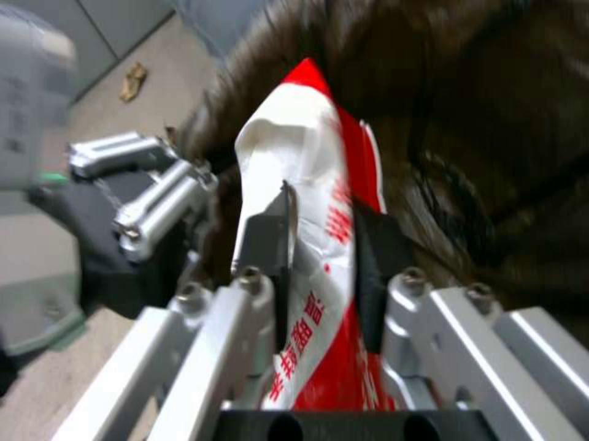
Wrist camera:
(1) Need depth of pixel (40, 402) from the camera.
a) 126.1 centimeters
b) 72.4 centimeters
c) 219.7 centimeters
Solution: b
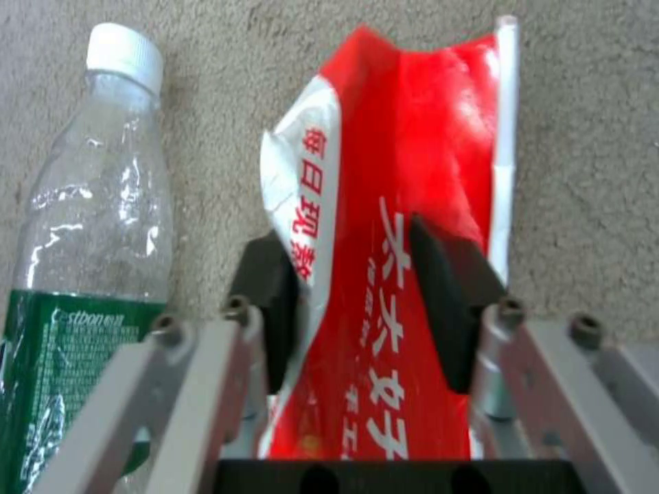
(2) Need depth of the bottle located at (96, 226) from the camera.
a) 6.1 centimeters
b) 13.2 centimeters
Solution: b
